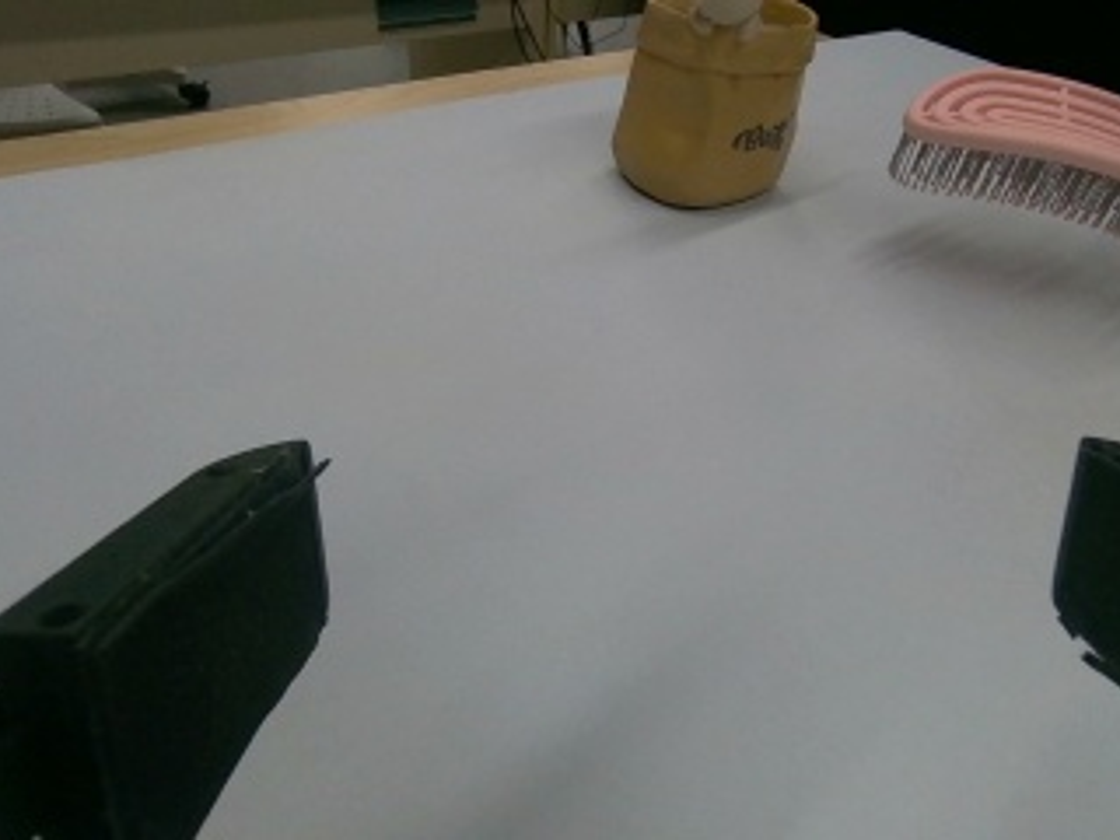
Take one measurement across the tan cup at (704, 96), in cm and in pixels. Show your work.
Real size: about 7.8 cm
Opposite edges: (626, 78), (797, 118)
Size in pixels = sqrt((797 - 626)^2 + (118 - 78)^2) = 176 px
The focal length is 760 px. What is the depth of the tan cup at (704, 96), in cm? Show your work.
Distance = focal length * real size / size in pixels = 760 * 7.8 / 176 = 33.7 cm
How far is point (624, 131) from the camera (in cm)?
34.3
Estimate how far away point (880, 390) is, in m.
0.258
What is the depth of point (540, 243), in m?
0.311
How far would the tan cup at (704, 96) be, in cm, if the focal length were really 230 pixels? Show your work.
Distance = focal length * real size / size in pixels = 230 * 7.8 / 176 = 10.2 cm
